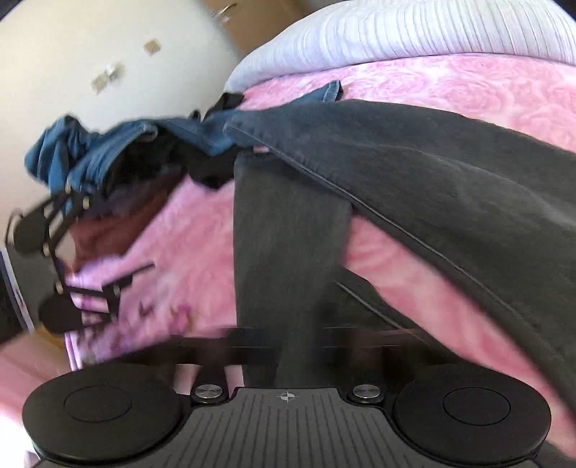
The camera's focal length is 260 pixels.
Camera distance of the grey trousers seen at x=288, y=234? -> 19.0 centimeters from the camera.
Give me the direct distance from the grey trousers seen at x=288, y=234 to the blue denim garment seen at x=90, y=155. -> They're about 44.8 centimeters apart.
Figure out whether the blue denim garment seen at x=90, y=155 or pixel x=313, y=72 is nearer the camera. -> The blue denim garment seen at x=90, y=155 is closer to the camera.
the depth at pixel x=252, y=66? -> Depth: 72.7 centimeters.
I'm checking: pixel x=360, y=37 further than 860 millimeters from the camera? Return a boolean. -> False
